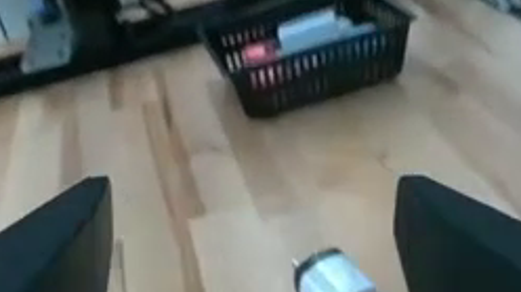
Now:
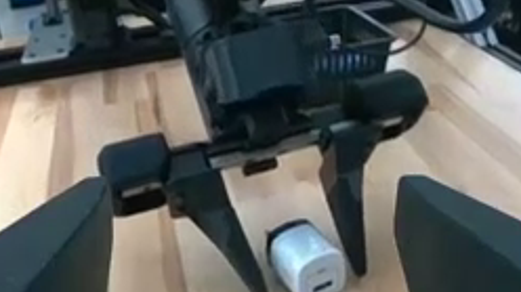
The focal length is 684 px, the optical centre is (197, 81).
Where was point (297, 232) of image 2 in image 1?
[328, 263]
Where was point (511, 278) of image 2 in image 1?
on the gripper
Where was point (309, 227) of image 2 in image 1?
[341, 258]
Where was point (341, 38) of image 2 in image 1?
[354, 22]
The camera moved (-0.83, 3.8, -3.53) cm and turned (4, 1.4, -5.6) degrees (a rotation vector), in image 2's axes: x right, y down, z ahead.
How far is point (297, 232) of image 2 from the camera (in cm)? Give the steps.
Match in image 1: (328, 263)
Lens distortion: small
Without the rotation = (328, 263) rotated by (-4, -1.4, 5.6) degrees = (292, 326)
Shift in y = 326 - 232 = 94 px
Pixels from centre = 326 - 81 = 245 px
Depth = (focal length · move down - pixels from centre · move ahead) / shift = (684 · 3.8 - 245 · (-3.53)) / 94 = (2599.2 - (-864.85)) / 94 = 3464.05 / 94 = 36.9 cm
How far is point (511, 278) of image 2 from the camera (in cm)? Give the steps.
Match in image 1: it moves with the camera, so can't triangulate
Estimated depth ≈ 7.4 cm
